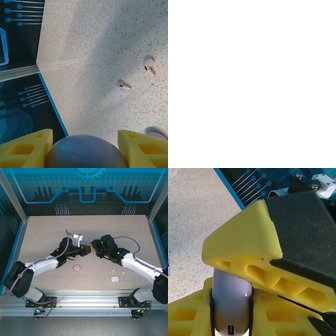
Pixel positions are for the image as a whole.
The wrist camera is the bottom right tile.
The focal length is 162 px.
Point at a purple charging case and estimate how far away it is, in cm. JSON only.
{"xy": [232, 291], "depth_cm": 7.2}
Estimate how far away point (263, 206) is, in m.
0.075
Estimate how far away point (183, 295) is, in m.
0.284
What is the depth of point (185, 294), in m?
0.286
